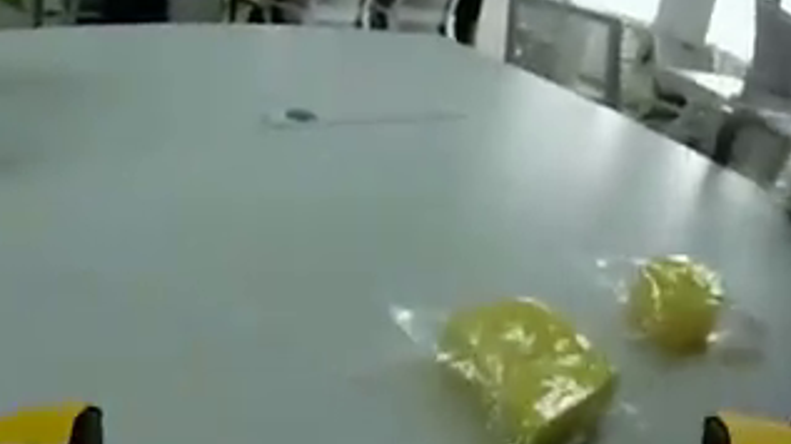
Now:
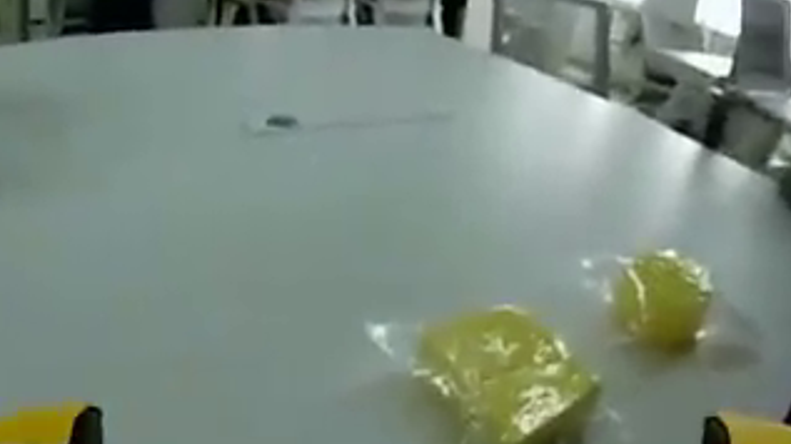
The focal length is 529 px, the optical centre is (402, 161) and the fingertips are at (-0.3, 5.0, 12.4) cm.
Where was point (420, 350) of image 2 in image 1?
[443, 336]
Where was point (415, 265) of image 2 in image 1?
[433, 259]
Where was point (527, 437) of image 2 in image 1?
[550, 422]
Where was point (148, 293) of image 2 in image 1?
[162, 277]
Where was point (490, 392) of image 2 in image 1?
[511, 379]
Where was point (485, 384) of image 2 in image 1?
[507, 372]
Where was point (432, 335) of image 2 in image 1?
[457, 321]
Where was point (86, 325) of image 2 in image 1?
[98, 307]
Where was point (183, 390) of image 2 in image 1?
[196, 375]
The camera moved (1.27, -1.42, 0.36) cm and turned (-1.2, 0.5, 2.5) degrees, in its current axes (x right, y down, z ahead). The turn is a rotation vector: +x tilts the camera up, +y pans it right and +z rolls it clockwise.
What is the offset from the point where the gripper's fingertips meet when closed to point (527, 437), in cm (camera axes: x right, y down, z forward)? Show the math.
Same point in image 1: (550, 422)
Lens distortion: too large to triangulate
Estimated depth ~ 22.8 cm
Right of the camera ~ 6.1 cm
Down from the camera ~ 13.5 cm
Offset = (right, down, depth) - fingertips = (6.1, 13.5, 22.8) - (-0.3, 5.0, 12.4) = (6.4, 8.5, 10.4) cm
Between the fingers? no
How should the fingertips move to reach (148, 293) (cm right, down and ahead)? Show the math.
Same point in image 1: (162, 277)
Lens distortion: too large to triangulate
Estimated depth ~ 30.8 cm
Right of the camera ~ -16.5 cm
Down from the camera ~ 8.6 cm
Offset = (right, down, depth) - fingertips = (-16.5, 8.6, 30.8) - (-0.3, 5.0, 12.4) = (-16.2, 3.6, 18.4) cm
Between the fingers? no
